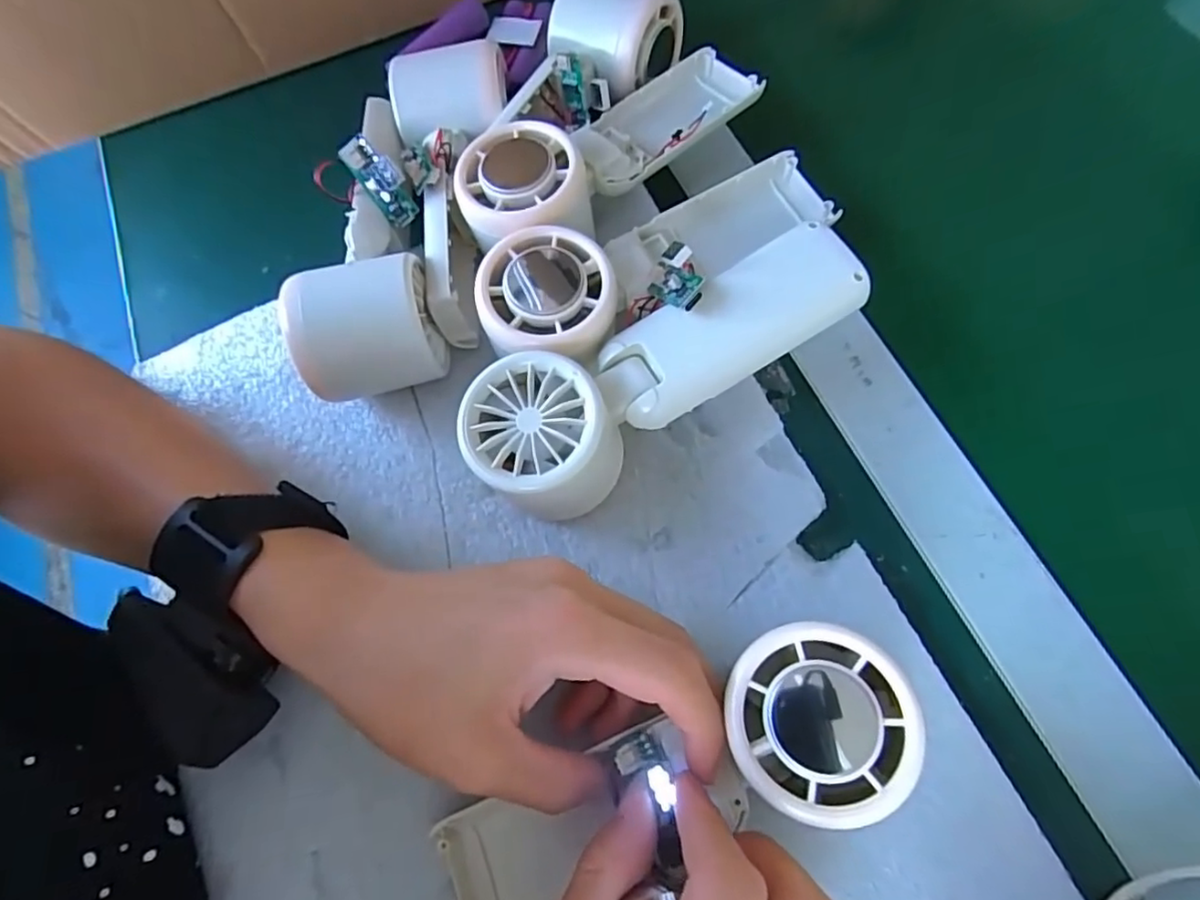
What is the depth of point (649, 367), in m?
0.228
